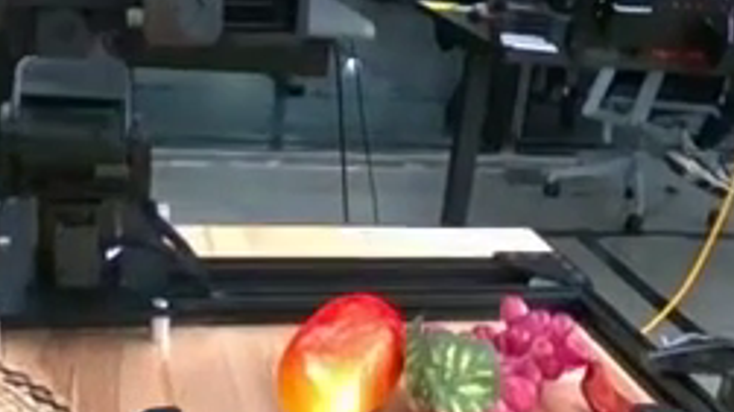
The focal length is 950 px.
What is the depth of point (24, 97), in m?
0.556
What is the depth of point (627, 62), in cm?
228.9
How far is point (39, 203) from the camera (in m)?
0.610
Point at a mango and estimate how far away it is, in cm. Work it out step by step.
Location: (343, 366)
Edges: (299, 330), (381, 405)
Span in pixels = √((381 − 299)² + (405 − 330)²) = 111 px
Physical span ≈ 6.2 cm
Depth = focal length × physical span ÷ span in pixels = 950 × 6.2 ÷ 111 = 53.1 cm
